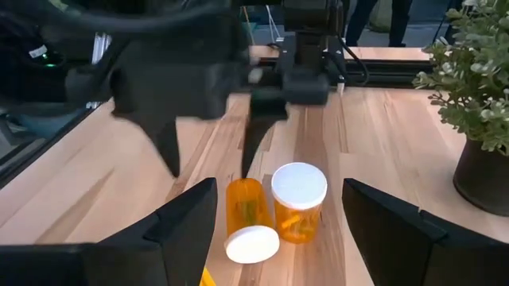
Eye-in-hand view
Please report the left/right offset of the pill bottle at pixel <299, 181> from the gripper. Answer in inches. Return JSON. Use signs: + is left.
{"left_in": -0.8}
